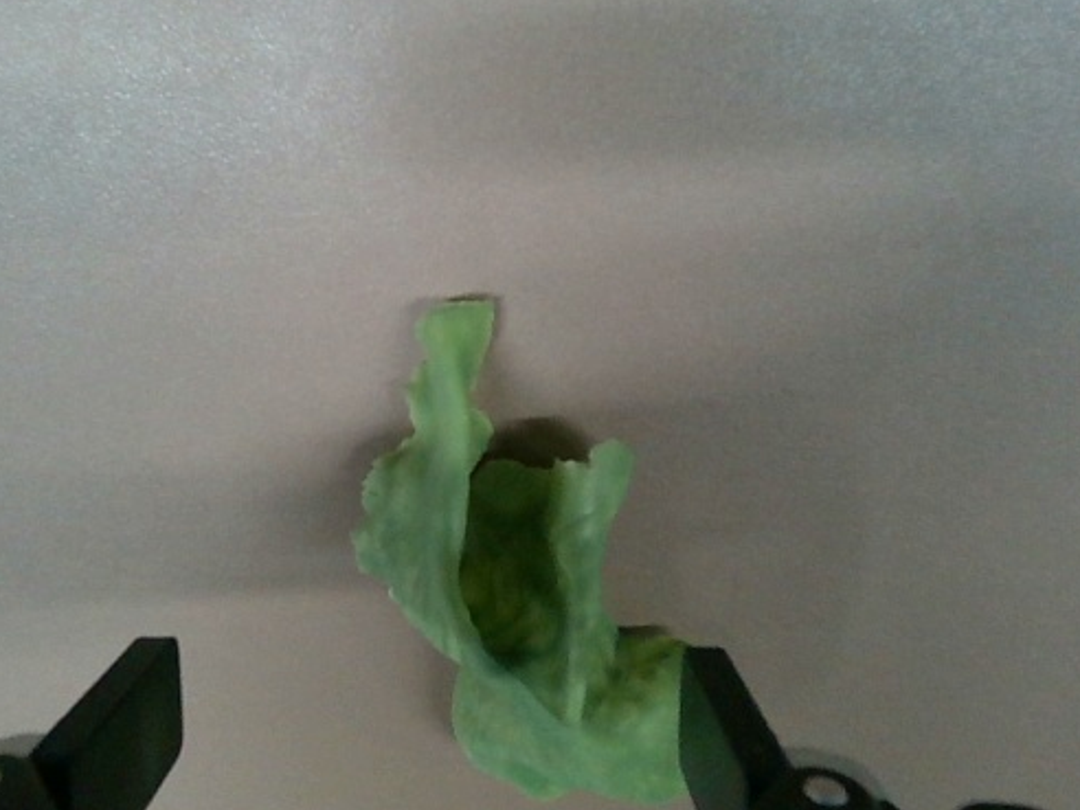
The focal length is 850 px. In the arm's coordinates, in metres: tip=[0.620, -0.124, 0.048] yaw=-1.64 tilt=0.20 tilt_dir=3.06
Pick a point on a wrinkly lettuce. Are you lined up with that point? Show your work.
Wrinkly lettuce: at (486, 547)
Where the gripper would land: (437, 632)
Error right in the picture ≈ 0.010 m
Error up in the picture ≈ 0.010 m
Picture right, in the arm's axes = (cos(yaw), sin(yaw)) = (cos(-1.64), sin(-1.64)) = (-0.069, -0.998)
Picture up, in the arm's axes = (-sin(yaw), cos(yaw)) = (0.998, -0.069)
Move = error right * picture right + error up * picture up = 0.010 * (-0.069, -0.998) + 0.010 * (0.998, -0.069) = (0.009, -0.011) m
New position = tip + move = (0.620, -0.124) + (0.009, -0.011) = (0.629, -0.135) m
Distance to move = sqrt(0.009^2 + (-0.011)^2) = 0.014 m
Lined up (within 0.02 m)? 0.014 < 0.02, so yes
